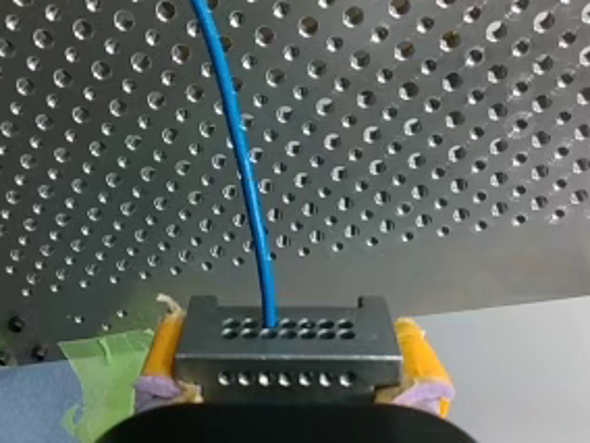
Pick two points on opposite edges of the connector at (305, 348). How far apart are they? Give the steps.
Actual size ≈ 4.0 cm
Edges: (177, 348), (399, 348)
Size in the image = 399 - 177 = 222 px
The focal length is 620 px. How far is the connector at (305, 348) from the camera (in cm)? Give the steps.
Distance from the camera = focal length × actual size / size in the image = 620 × 4.0 / 222 = 11.2 cm
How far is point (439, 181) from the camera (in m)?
0.330
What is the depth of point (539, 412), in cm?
46.5
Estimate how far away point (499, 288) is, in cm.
37.9
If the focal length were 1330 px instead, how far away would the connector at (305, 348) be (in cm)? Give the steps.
Distance from the camera = focal length × actual size / size in the image = 1330 × 4.0 / 222 = 24.0 cm
